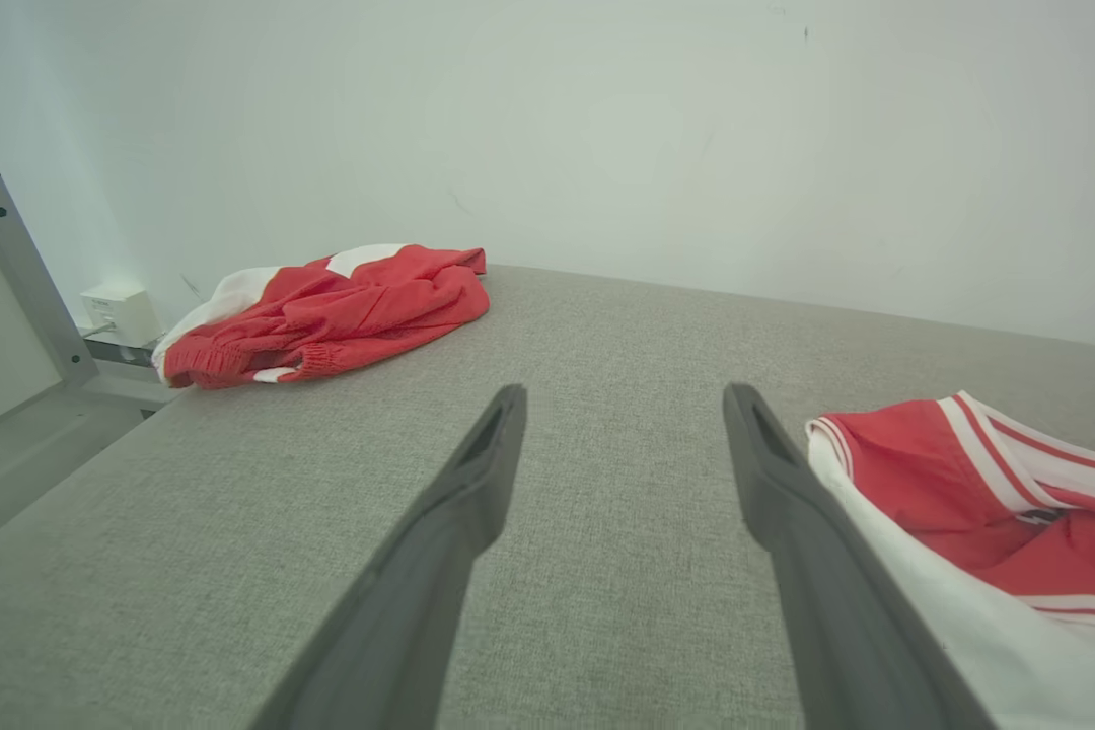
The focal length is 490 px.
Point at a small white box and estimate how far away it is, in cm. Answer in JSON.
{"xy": [116, 305], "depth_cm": 71.2}
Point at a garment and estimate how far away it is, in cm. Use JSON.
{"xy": [296, 322], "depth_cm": 28.9}
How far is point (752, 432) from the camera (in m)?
0.089
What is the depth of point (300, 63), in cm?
56.7
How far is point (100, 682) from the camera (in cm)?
16.1
